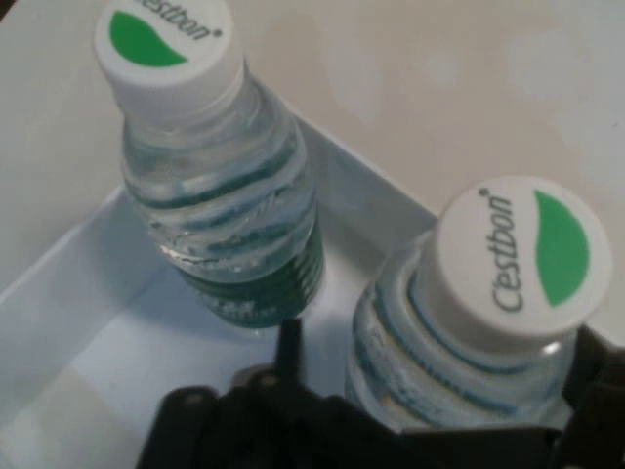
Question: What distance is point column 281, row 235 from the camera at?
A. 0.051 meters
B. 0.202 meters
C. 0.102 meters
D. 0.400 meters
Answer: B

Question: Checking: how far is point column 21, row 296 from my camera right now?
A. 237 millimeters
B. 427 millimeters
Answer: A

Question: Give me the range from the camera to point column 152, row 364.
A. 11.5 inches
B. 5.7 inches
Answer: A

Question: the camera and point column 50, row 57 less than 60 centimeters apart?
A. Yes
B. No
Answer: A

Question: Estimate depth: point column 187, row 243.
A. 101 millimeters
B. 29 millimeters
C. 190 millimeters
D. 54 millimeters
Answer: C

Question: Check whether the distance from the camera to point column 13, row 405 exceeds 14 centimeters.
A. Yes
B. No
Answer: A

